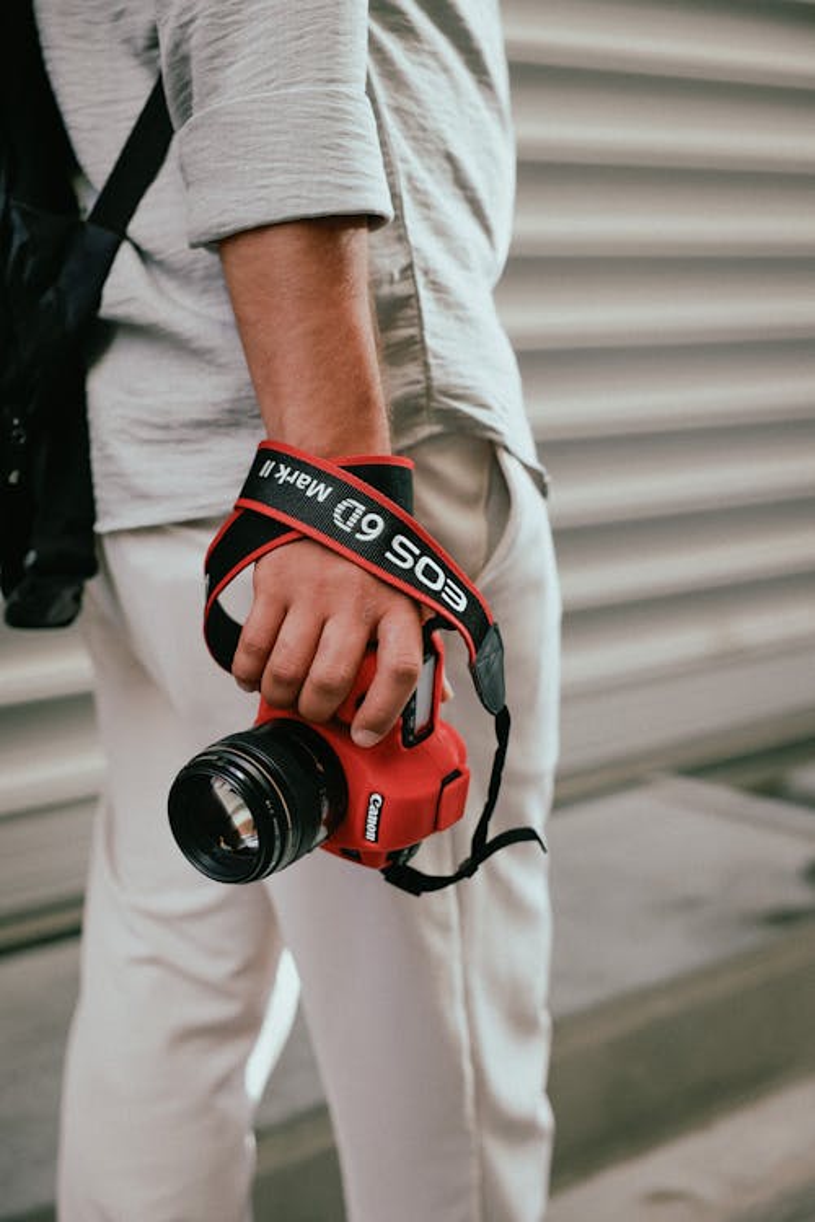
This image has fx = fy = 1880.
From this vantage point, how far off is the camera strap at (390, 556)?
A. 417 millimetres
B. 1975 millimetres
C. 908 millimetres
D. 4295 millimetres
C

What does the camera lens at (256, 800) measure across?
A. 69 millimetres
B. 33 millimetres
A

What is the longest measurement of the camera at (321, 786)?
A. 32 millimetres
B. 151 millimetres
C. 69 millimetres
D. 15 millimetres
B

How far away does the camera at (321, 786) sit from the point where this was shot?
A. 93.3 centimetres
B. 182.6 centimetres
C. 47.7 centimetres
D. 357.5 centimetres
A

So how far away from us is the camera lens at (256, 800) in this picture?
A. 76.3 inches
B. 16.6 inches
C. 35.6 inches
C

